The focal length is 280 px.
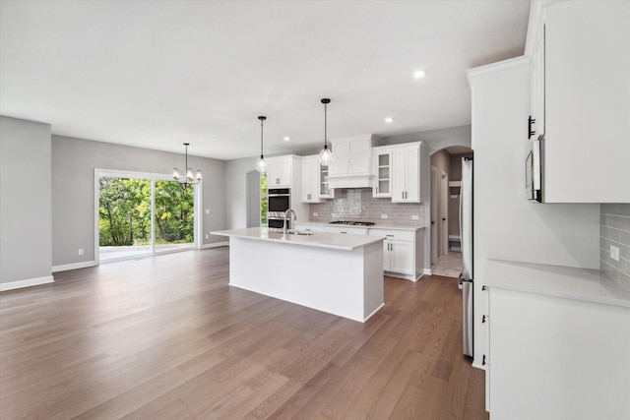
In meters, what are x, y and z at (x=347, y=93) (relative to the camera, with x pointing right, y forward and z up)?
(0.40, 3.38, 1.43)

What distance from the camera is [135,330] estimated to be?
2879mm

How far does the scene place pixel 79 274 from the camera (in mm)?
5164

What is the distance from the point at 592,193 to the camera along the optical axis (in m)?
1.36

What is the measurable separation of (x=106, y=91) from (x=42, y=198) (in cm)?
268

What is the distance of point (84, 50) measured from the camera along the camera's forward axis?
242 centimetres

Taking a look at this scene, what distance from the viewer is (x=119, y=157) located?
636 cm

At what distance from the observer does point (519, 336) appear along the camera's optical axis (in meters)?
1.43

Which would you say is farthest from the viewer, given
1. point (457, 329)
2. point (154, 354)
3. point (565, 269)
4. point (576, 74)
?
point (457, 329)

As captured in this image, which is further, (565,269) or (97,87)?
(97,87)

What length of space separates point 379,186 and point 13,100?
5.55 metres

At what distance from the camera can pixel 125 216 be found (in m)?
6.69

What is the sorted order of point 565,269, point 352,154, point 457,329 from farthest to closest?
1. point 352,154
2. point 457,329
3. point 565,269

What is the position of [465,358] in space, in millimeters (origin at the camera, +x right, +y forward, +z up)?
(1294, 2371, -1281)

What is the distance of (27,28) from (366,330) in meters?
3.90

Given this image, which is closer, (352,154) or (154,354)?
(154,354)

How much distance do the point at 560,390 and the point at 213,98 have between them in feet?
13.3

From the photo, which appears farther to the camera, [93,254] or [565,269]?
[93,254]

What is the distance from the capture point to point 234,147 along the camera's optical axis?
664 centimetres

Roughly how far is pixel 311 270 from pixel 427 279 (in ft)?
8.00

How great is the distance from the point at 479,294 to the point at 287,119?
11.6 feet

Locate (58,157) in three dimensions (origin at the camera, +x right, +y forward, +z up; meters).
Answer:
(-5.07, 5.44, 1.03)

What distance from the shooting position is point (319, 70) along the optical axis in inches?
109
